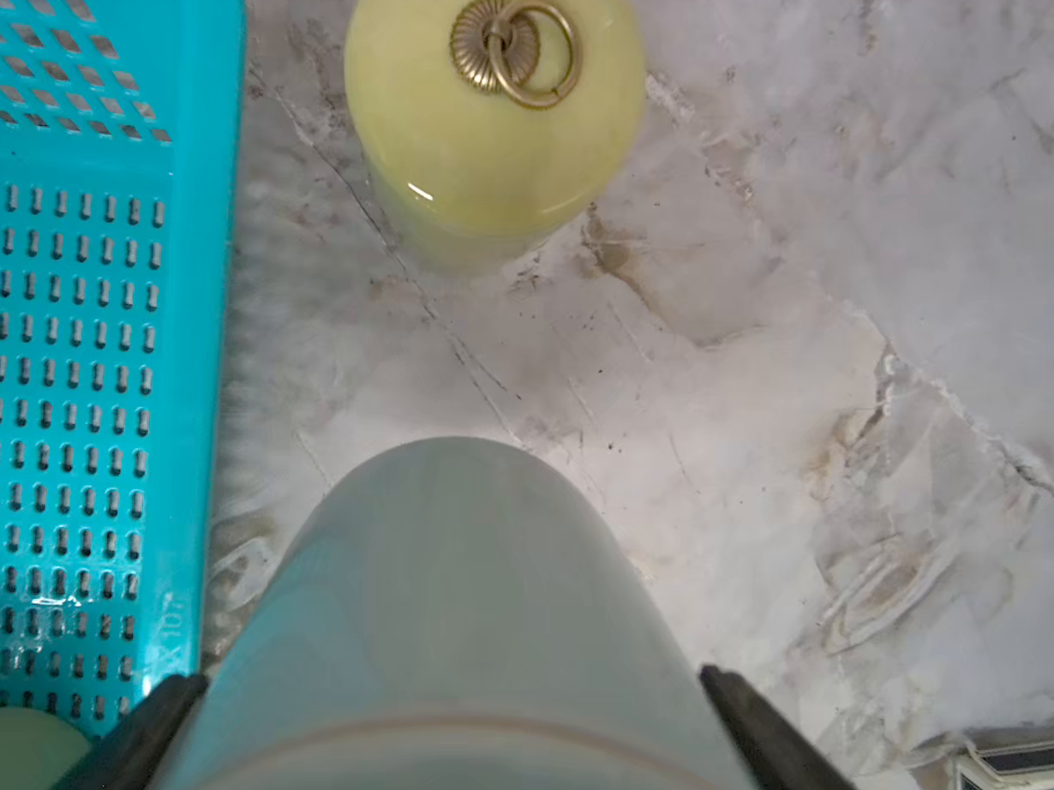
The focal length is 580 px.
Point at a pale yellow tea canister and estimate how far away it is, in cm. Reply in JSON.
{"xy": [494, 60], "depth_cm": 13.5}
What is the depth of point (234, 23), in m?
0.125
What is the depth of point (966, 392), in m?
0.256
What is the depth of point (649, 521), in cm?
24.6
